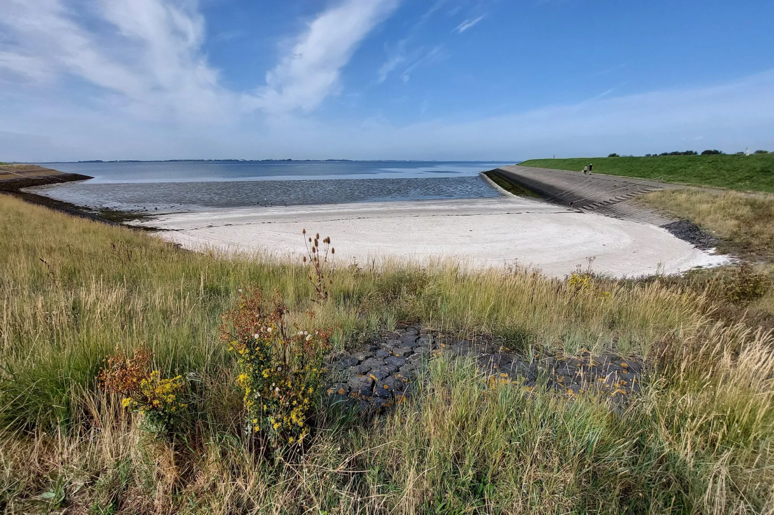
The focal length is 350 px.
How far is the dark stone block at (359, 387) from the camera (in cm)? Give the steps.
Endpoints: (347, 383), (372, 383)
Real size ≈ 22.6 cm
Size in the image = 372 − 347 = 25 px
Distance = focal length × real size ÷ size in the image = 350 × 22.6 ÷ 25 = 316.4 cm
